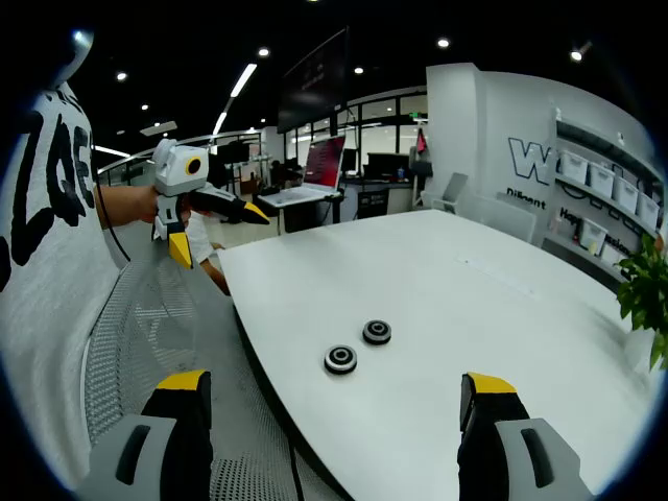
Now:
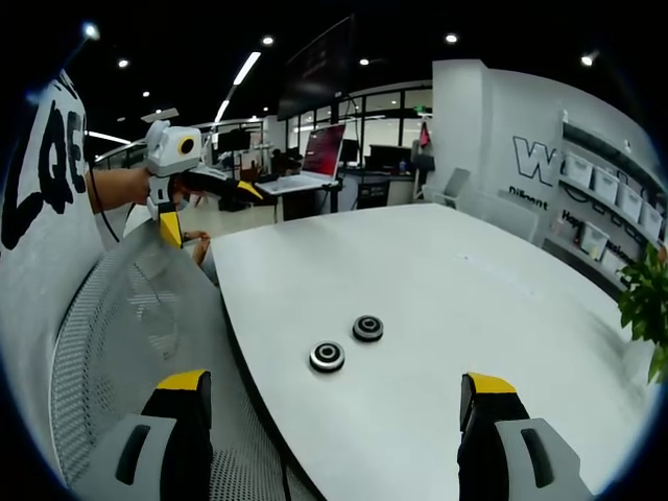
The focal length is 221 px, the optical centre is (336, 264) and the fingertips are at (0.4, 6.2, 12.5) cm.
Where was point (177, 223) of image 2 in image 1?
[187, 244]
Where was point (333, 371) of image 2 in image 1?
[346, 372]
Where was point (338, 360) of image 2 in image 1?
[351, 363]
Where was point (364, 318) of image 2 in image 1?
[373, 323]
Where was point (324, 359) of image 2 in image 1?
[338, 362]
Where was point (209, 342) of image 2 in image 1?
[224, 352]
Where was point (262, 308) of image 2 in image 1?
[274, 317]
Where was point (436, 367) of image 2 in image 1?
[442, 367]
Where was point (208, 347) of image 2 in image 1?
[223, 355]
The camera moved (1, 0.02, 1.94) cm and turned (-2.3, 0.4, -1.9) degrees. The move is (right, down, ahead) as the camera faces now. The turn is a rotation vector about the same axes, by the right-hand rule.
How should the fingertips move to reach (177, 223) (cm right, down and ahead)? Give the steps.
Match in image 1: (187, 244)
Lens distortion: too large to triangulate
Estimated depth ≈ 20.2 cm
Right of the camera ≈ -18.1 cm
Down from the camera ≈ -4.7 cm
Offset = (right, down, depth) − fingertips = (-18.1, -4.7, 20.2) − (0.4, 6.2, 12.5) = (-18.5, -10.9, 7.7) cm
Would the fingertips close on that exact spot? no
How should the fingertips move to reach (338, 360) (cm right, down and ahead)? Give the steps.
Match in image 1: (351, 363)
Lens distortion: small
Without the rotation = (351, 363) rotated by (2.3, -0.4, 1.9) degrees = (346, 353)
Parallax in x = 346 − 338 = 8 px, too small to triangulate
Estimated depth ≈ 24.6 cm
Right of the camera ≈ 0.3 cm
Down from the camera ≈ 11.4 cm
Offset = (right, down, depth) − fingertips = (0.3, 11.4, 24.6) − (0.4, 6.2, 12.5) = (-0.1, 5.2, 12.1) cm
Would the fingertips close on that exact spot? no
